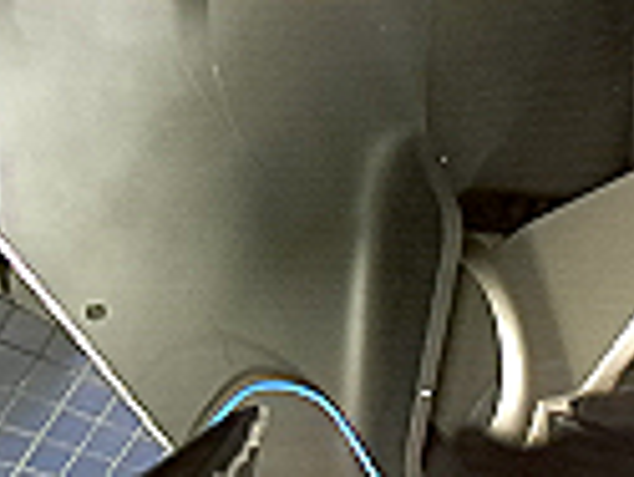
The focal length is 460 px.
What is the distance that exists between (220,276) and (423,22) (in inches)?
7.06

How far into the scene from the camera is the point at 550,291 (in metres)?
0.20

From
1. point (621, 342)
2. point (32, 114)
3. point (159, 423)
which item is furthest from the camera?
point (159, 423)

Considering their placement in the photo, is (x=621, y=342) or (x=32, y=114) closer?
(x=621, y=342)

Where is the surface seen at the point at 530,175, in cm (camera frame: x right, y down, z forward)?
(15.2, -4.5, 32.7)

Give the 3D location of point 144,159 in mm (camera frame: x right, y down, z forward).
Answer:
(-87, -40, 230)

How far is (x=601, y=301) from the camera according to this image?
183mm

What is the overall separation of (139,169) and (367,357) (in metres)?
0.17

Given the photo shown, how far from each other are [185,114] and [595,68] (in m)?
0.29

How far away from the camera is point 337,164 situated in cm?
25.4

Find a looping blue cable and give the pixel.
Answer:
(281,388)

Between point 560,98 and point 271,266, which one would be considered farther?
point 560,98

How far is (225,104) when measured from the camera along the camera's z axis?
0.24 m

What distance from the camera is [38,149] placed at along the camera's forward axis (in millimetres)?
216

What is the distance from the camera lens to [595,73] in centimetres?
32.9

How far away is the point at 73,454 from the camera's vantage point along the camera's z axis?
0.60 meters

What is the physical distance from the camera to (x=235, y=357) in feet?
0.85

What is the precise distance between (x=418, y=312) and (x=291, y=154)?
0.361ft
